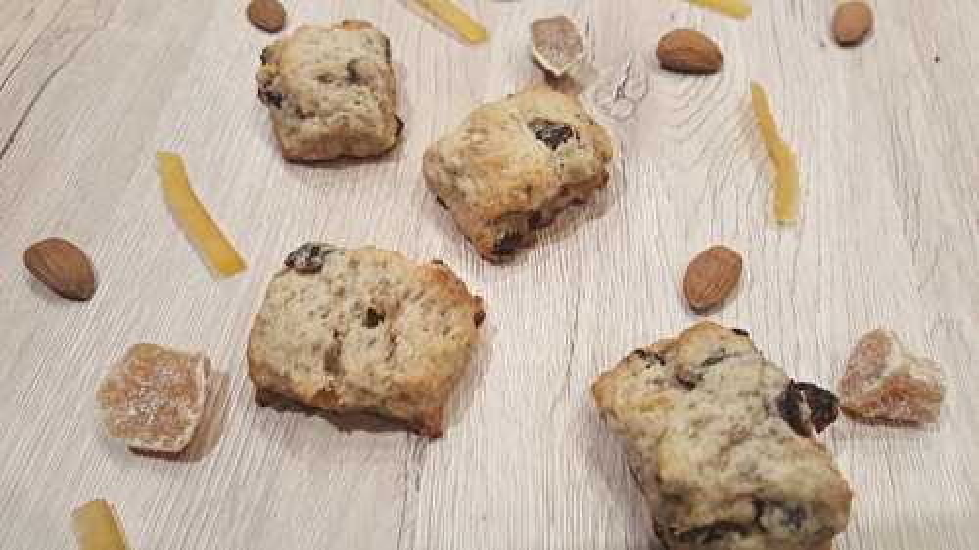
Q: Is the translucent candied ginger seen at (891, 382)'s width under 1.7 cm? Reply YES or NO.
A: NO
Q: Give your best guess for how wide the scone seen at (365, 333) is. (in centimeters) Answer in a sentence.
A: The true width of the scone seen at (365, 333) is 6.0 cm.
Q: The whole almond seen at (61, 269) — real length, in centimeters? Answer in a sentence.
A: Along its longest axis, the whole almond seen at (61, 269) measures 2.3 cm.
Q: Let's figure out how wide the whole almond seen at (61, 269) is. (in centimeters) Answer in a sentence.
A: The width of the whole almond seen at (61, 269) is 1.4 cm.
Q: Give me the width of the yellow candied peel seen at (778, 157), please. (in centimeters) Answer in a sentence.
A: The estimated width of the yellow candied peel seen at (778, 157) is 0.7 cm.
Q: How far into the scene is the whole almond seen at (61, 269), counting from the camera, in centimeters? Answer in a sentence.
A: The photo places the whole almond seen at (61, 269) at a depth of 41.8 cm.
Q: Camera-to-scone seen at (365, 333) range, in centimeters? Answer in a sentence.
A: The scone seen at (365, 333) has a depth from the camera of 39.5 cm.
